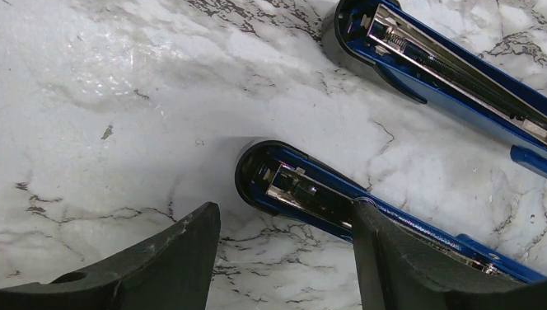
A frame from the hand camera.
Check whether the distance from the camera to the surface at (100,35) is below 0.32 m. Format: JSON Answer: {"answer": true}
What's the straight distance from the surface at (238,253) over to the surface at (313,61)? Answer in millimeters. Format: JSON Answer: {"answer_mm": 94}
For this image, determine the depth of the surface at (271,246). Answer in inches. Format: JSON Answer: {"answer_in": 6.6}
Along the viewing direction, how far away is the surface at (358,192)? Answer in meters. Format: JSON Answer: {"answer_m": 0.155}
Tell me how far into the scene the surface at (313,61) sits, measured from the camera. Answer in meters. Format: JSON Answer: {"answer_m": 0.158}
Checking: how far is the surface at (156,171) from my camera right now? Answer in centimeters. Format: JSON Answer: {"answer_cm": 15.0}
